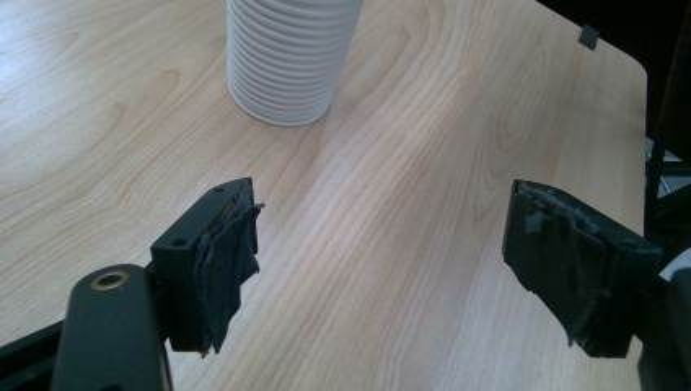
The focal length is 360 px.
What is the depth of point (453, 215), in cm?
23.3
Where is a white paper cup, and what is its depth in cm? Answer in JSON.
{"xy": [289, 35], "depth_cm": 17.8}
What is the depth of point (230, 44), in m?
0.20
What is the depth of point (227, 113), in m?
0.23
